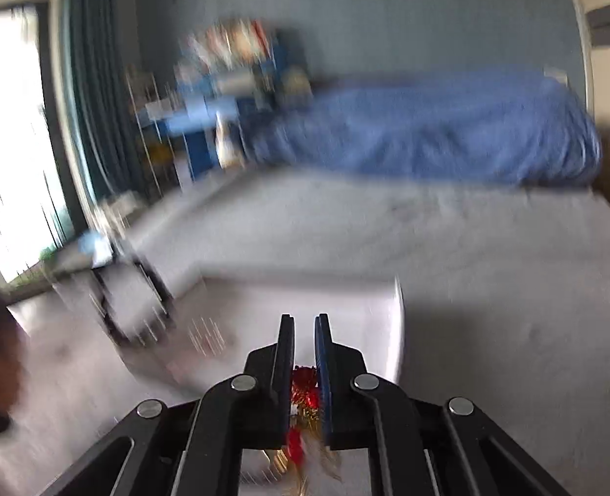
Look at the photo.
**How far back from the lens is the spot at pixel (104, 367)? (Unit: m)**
0.303

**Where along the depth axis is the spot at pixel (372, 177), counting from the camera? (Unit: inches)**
36.7

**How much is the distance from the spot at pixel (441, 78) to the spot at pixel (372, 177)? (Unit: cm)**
64.2

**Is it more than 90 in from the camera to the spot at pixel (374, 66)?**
no

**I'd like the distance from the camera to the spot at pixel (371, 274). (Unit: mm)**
443

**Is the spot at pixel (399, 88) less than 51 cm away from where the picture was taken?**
no

